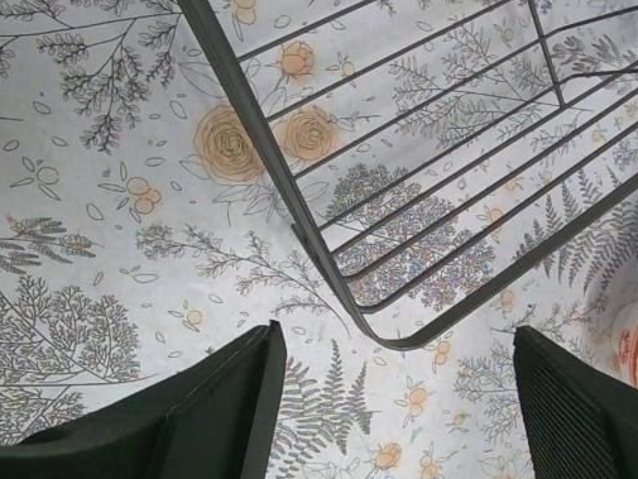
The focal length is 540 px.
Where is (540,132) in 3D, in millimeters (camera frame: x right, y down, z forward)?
(154, -75, 362)

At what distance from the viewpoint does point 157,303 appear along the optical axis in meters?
0.289

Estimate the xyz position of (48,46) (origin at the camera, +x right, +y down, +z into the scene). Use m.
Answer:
(-0.116, -0.084, 0.259)

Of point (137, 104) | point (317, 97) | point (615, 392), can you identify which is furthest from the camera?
point (317, 97)

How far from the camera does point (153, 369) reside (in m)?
0.293

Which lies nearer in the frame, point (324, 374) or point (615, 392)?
point (615, 392)

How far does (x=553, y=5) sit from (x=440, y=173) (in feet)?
0.470

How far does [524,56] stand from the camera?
0.349 m

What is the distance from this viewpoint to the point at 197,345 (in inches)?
11.77

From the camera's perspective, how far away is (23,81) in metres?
0.258

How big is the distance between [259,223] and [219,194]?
2.6 centimetres

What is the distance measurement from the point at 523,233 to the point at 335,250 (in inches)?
5.68

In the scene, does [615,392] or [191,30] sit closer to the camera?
[615,392]

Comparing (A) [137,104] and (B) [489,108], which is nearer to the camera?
(A) [137,104]

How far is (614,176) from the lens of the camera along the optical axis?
39.5 cm

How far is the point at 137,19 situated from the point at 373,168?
14.0 cm

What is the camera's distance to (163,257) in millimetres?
288

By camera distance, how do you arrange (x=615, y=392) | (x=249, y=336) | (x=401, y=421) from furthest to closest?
(x=401, y=421) → (x=249, y=336) → (x=615, y=392)

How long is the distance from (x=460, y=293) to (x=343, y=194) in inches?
4.32

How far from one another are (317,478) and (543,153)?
0.262 metres

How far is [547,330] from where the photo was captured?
1.284ft

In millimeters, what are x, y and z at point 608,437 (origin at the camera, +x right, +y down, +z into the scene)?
(42, 29, 73)

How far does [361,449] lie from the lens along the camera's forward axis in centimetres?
34.5
